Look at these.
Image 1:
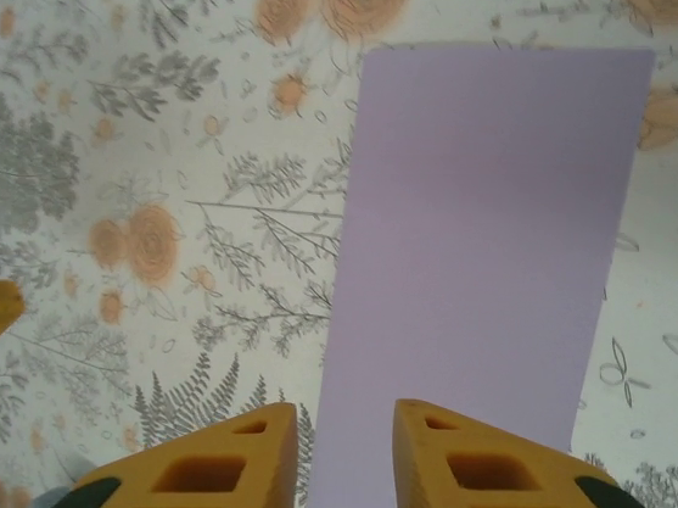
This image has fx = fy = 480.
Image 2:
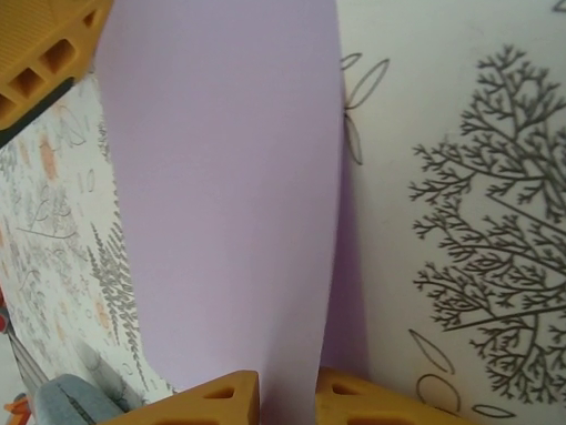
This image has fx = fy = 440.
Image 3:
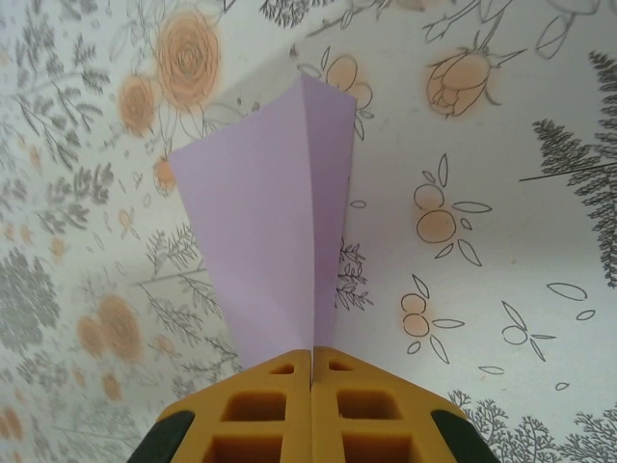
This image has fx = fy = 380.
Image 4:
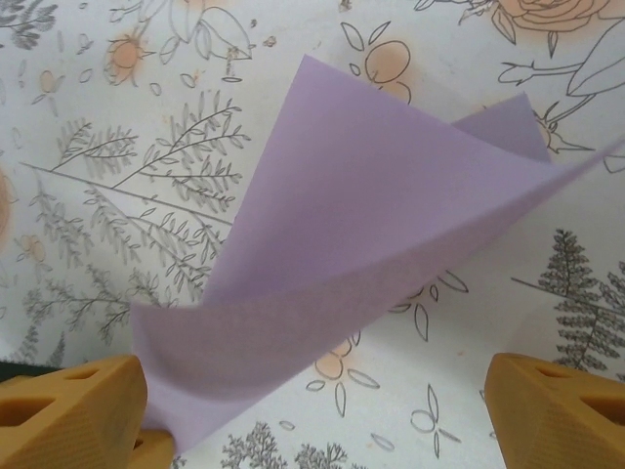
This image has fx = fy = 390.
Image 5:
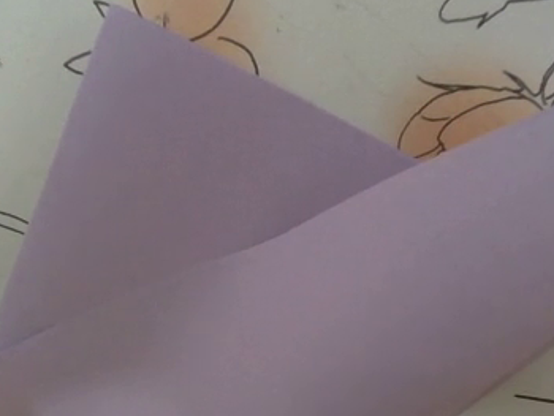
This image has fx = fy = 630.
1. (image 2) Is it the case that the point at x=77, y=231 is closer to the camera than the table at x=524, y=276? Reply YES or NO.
NO
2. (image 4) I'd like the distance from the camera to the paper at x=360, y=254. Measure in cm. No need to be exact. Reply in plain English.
Maybe 11cm.
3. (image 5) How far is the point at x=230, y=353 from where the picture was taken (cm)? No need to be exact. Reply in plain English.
Somewhere near 8cm.
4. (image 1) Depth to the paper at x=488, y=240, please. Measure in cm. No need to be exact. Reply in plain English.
17cm from the camera.
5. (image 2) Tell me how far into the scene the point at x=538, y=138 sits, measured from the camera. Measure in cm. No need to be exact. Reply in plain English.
It's roughly 5cm from the lens.
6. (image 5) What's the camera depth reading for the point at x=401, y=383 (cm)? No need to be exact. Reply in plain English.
That's 8cm.
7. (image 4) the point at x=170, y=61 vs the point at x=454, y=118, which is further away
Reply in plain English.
The farther one is the point at x=170, y=61.
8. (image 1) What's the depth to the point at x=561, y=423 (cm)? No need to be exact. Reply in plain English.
I'd say 16cm.
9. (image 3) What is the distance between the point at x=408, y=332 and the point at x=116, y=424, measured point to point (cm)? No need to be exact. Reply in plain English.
Around 25cm.
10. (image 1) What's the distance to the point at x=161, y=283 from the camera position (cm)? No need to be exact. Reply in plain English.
I'd estimate 27cm.
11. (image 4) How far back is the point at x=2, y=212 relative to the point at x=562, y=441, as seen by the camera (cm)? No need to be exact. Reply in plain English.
Roughly 12cm farther from the camera.
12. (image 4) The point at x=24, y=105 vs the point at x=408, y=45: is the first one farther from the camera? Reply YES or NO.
YES
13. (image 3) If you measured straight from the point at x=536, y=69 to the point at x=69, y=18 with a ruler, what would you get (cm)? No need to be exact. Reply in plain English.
23cm or so.
